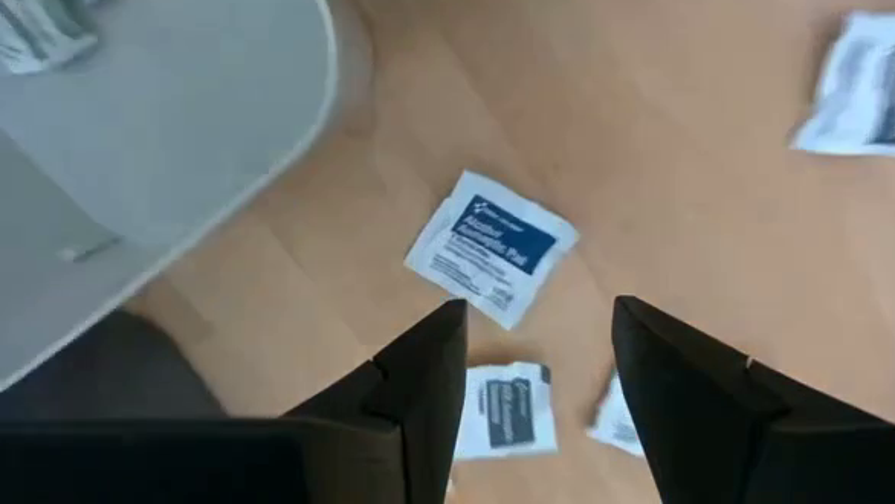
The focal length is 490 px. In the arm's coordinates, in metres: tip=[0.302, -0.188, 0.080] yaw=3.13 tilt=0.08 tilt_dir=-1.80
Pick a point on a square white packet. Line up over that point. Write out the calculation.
Square white packet: at (507, 428)
Spot straight below the gripper: (515, 222)
Gap right in the image ≈ -0.001 m
Gap up in the image ≈ -0.093 m
Image right, in the arm's axes = (cos(yaw), sin(yaw)) = (cos(3.13), sin(3.13)) = (-1.000, 0.012)
Image up, in the arm's axes = (-sin(yaw), cos(yaw)) = (-0.012, -1.000)
Move = gap right · image right + gap up · image up = -0.001 · (-1.000, 0.012) + (-0.093) · (-0.012, -1.000) = (0.002, 0.093) m
Target = tip + move = (0.302, -0.188) + (0.002, 0.093) = (0.304, -0.095) m
Distance to move = √(0.002² + 0.093²) = 0.093 m
Lined up already (within 0.02 m)? 0.093 ≥ 0.02, so no
